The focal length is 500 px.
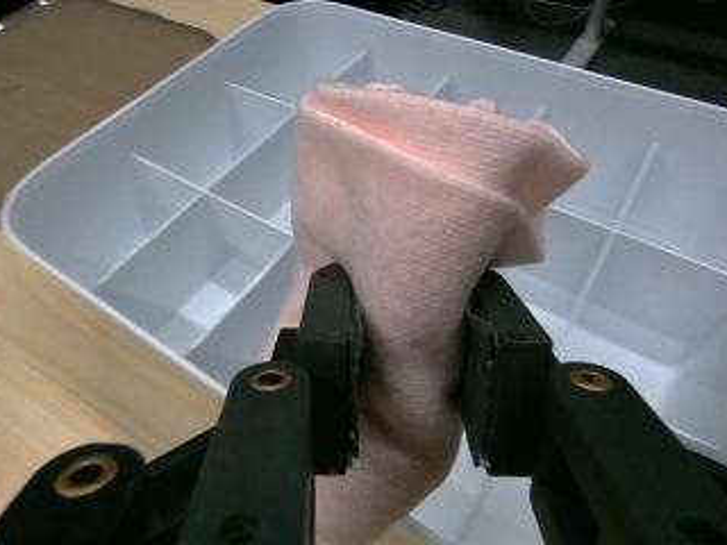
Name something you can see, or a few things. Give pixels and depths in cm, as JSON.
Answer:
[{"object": "folded pink cloth", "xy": [425, 216], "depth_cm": 7.9}]

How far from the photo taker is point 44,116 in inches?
15.51

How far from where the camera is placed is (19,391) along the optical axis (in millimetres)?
256

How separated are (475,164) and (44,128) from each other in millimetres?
421

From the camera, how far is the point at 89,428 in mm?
242

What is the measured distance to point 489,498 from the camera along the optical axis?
0.701 feet

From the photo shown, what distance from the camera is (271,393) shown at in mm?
65

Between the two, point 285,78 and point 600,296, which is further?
point 285,78

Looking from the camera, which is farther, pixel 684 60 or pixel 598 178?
pixel 684 60

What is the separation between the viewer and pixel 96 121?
38.7 centimetres

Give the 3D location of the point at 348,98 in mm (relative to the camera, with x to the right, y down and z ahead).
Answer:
(-3, -30, 85)

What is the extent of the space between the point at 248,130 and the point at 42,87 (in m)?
0.227

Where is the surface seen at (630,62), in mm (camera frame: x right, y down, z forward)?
(720, -568, 1327)

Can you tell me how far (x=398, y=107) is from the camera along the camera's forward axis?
0.264 ft

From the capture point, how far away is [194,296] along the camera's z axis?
279 millimetres

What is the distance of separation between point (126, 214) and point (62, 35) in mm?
312

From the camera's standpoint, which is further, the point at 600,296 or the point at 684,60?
the point at 684,60

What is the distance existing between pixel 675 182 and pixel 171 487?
0.948 feet
